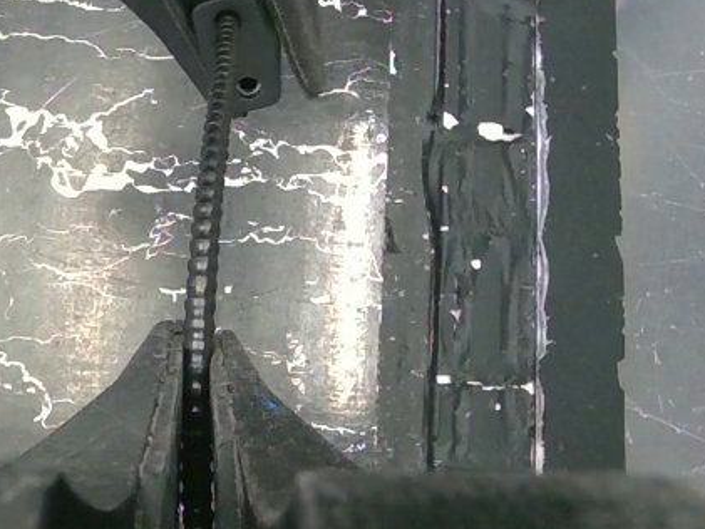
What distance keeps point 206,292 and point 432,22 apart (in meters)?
0.431

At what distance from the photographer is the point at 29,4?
1.478ft

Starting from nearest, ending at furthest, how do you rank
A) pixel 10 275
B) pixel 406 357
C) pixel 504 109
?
1. pixel 10 275
2. pixel 406 357
3. pixel 504 109

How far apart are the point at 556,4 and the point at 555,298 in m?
0.205

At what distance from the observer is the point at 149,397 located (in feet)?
0.328

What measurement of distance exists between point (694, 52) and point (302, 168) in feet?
0.940

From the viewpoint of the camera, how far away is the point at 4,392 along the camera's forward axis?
408 mm

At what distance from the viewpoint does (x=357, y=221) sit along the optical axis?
1.562 ft

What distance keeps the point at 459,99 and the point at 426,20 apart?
6.0 cm

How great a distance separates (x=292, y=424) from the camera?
0.094 metres

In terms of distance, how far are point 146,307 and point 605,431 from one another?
29.5 cm

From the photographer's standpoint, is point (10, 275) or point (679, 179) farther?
point (679, 179)

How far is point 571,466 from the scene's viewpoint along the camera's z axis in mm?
478

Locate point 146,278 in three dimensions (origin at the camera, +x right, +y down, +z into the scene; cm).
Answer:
(-12.9, 0.9, 43.9)

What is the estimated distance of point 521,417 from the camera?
47.9 centimetres

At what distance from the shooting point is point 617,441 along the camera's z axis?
1.598 feet

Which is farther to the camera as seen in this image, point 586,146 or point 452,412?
point 586,146

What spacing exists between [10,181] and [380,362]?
0.261 m

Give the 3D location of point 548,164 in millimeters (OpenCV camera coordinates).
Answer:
(125, -66, 507)

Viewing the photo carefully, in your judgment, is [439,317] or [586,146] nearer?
[439,317]

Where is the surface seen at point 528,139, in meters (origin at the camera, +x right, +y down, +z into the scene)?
(0.113, -0.083, 0.511)

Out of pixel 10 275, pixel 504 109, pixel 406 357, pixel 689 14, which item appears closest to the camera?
pixel 10 275

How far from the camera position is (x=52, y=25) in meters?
0.451
